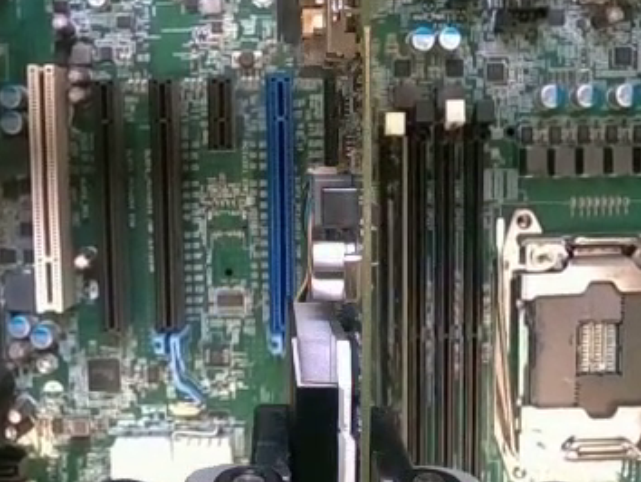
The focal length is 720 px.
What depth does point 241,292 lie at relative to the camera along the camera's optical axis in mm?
260

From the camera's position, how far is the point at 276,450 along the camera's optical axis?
0.448 ft

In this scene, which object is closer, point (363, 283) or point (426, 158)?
point (363, 283)

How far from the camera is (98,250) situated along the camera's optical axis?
0.25 metres

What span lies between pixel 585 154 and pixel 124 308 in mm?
172

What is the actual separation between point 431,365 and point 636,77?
0.414 feet

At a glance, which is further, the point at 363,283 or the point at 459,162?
the point at 459,162

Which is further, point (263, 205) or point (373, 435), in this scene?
point (263, 205)

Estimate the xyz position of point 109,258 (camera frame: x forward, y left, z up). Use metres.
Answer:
(0.251, 0.075, -0.006)

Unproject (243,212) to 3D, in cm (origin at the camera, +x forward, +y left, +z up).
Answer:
(25.6, 2.8, 1.0)

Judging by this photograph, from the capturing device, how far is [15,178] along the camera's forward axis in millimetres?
247

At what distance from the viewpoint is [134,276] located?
10.08 inches

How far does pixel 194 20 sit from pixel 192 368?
0.411 feet

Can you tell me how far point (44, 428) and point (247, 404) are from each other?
76mm

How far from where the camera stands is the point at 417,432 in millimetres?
268

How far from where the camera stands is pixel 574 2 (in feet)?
0.83

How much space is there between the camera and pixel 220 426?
0.27 m

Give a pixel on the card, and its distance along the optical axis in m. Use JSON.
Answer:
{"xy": [317, 366], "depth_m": 0.142}
